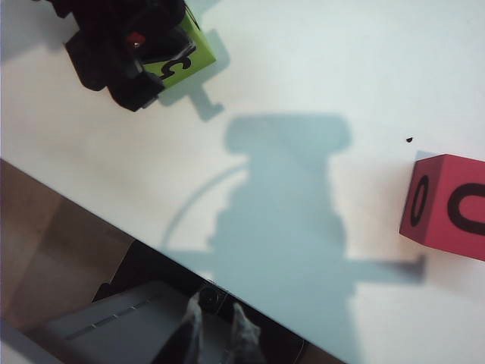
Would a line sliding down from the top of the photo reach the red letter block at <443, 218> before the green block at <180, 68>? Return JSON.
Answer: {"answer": "no"}
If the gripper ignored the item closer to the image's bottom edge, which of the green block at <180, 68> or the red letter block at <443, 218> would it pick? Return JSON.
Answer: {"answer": "the green block"}
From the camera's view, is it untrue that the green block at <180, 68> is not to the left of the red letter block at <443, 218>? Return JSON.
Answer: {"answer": "yes"}
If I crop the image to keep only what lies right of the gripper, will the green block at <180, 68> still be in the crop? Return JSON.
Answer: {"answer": "no"}
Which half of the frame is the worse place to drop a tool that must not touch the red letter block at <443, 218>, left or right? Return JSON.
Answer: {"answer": "right"}
